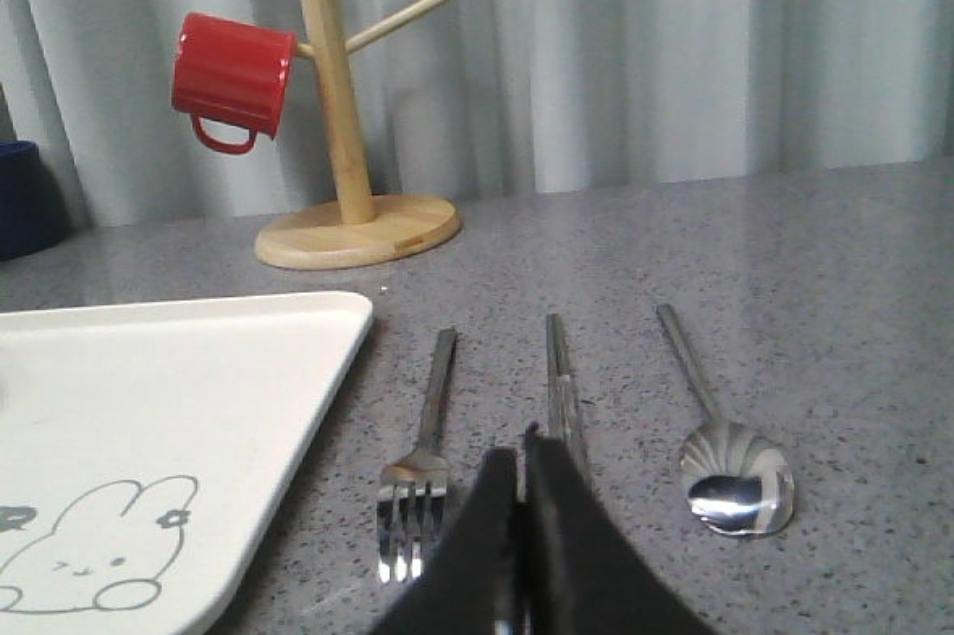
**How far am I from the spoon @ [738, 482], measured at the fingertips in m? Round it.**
0.17 m

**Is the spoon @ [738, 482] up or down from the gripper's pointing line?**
down

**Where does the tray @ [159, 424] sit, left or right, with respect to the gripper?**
left

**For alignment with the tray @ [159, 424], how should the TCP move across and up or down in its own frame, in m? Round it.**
0.16 m left; 0.11 m down

